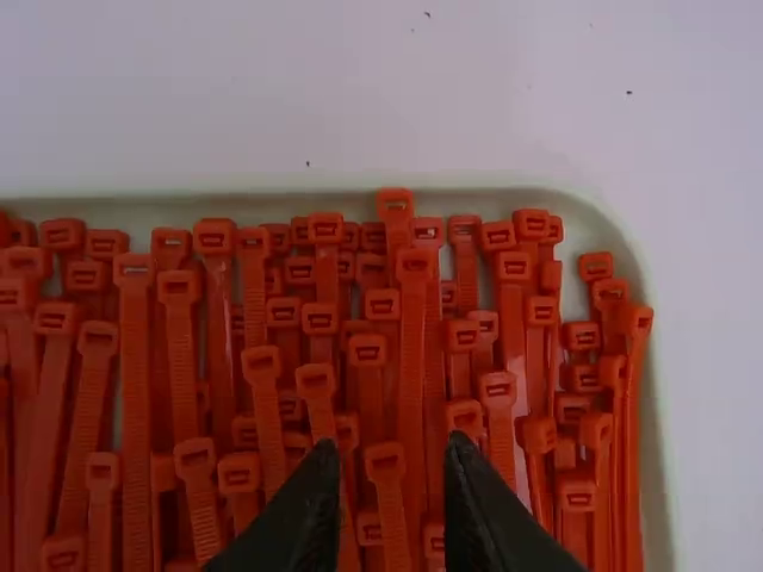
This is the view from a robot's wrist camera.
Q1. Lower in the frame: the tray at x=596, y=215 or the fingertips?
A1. The fingertips.

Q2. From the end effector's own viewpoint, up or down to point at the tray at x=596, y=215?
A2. Up.

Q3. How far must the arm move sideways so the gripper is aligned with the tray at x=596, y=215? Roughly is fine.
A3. Right 6 cm.

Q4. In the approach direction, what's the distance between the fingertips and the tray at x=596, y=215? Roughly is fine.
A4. ~6 cm.

